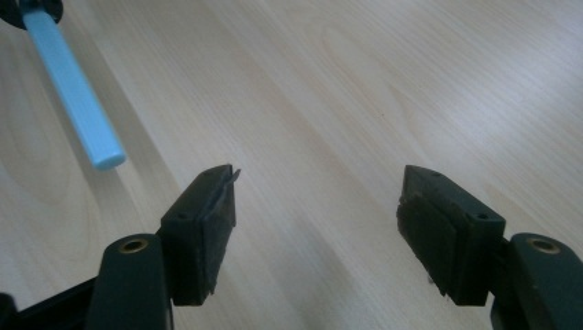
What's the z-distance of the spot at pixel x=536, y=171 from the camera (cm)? Estimated at 18.3 cm.
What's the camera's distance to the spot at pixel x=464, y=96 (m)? 0.209 m, roughly.
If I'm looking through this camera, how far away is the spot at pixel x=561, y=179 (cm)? Roughly 18.3 cm.
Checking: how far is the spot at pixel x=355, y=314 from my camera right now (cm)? It's about 12.7 cm away.
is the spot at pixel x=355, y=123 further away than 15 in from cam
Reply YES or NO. NO
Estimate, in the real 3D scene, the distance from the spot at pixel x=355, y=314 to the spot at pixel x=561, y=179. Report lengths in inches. Roughly 6.3 in in a straight line.
